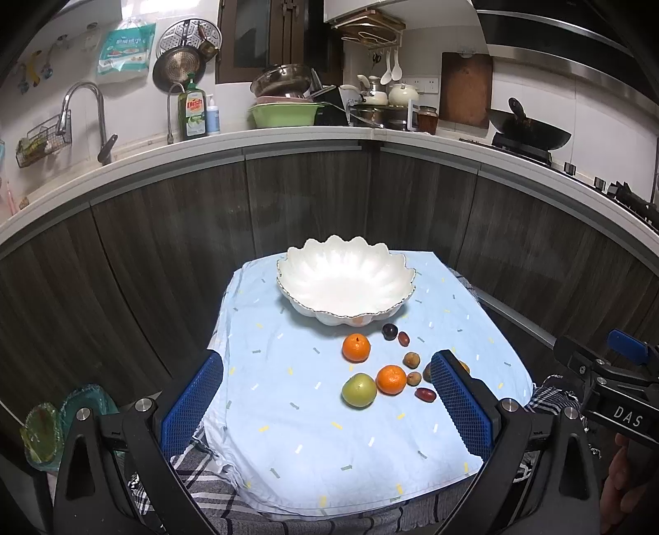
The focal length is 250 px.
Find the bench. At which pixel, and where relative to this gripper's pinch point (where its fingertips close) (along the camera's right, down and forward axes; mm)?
(288, 432), offset (-50, 167, 157)

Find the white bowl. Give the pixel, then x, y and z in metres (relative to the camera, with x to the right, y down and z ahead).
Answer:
(346, 280), at (0.045, 0.002, 0.574)

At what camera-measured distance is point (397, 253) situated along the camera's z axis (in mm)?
673

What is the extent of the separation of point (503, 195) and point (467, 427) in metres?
0.611

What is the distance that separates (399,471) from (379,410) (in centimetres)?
9.7

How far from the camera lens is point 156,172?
42.1 centimetres

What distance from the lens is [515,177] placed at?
1.419 feet

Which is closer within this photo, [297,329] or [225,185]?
[297,329]

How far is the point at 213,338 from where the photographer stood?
423 millimetres

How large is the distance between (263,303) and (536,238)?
64.1 cm

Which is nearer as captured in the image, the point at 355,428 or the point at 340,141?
the point at 355,428

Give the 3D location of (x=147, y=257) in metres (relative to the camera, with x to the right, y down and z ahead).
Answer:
(-0.429, -0.052, 0.493)

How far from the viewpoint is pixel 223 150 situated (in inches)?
19.60

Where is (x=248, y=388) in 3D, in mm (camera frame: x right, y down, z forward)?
(-118, 163, 341)

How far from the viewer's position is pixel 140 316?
0.536 meters

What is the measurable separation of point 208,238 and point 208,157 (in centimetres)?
20.2

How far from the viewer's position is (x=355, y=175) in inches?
30.56

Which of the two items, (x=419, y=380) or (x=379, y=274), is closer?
(x=419, y=380)

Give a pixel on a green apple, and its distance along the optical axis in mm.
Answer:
(358, 390), 306 mm

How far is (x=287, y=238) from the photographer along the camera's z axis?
0.733 metres
